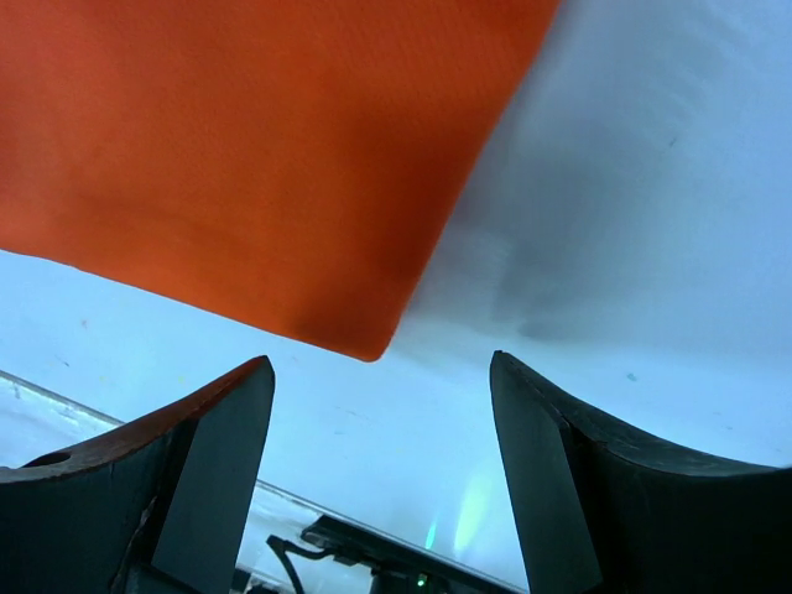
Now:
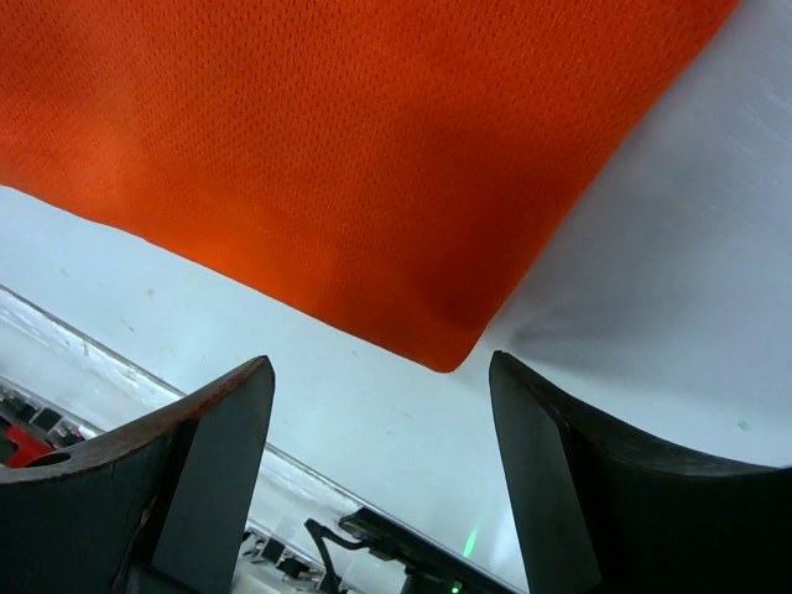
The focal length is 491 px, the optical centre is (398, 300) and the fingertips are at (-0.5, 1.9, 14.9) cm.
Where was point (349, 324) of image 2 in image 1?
[282, 326]
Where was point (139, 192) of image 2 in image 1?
[65, 221]
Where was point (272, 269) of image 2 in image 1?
[205, 282]
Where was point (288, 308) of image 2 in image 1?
[223, 321]
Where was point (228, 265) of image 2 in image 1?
[160, 283]
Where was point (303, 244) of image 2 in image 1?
[231, 254]
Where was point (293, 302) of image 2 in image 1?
[229, 313]
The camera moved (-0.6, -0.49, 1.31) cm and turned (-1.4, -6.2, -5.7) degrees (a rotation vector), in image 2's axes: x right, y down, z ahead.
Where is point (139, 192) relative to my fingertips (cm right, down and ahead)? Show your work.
Same point in image 1: (65, 221)
Lens distortion: small
Without the rotation = (65, 221) rotated by (1.4, 6.2, 5.7) degrees = (145, 186)
Parallax in x = 145 - 139 = 6 px, too small to triangulate
Depth by eye ≈ 13.7 cm
Right of the camera = (x - centre x) · depth / focal length = (139 - 398) · 13.7 / 491 = -7.2 cm
Down from the camera = (y - centre y) · depth / focal length = (192 - 300) · 13.7 / 491 = -3.0 cm
Offset = (right, down, depth) - fingertips = (-7.2, -3.0, 13.7) - (-0.5, 1.9, 14.9) = (-6.7, -4.9, -1.2) cm
If I closed now, would that point be between the fingertips? no
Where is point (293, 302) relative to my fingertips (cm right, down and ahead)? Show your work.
Same point in image 1: (229, 313)
Lens distortion: small
Without the rotation = (229, 313) rotated by (1.4, 6.2, 5.7) degrees = (287, 287)
Parallax in y = 287 - 302 = -15 px
Pixels from centre = 287 - 300 = -13 px
Depth = (focal length · move down - pixels from centre · move ahead) / parallax = (491 · (-0.49) - (-13) · 1.31) / (-15) = (-240.59 - (-17.03)) / (-15) = -223.56 / (-15) = 14.9 cm
Right of the camera = (x - centre x) · depth / focal length = (293 - 398) · 14.9 / 491 = -3.2 cm
Down from the camera = (y - centre y) · depth / focal length = (302 - 300) · 14.9 / 491 = 0.1 cm
Offset = (right, down, depth) - fingertips = (-3.2, 0.1, 14.9) - (-0.5, 1.9, 14.9) = (-2.7, -1.8, 0.0) cm
If I closed now, would that point be between the fingertips? maybe
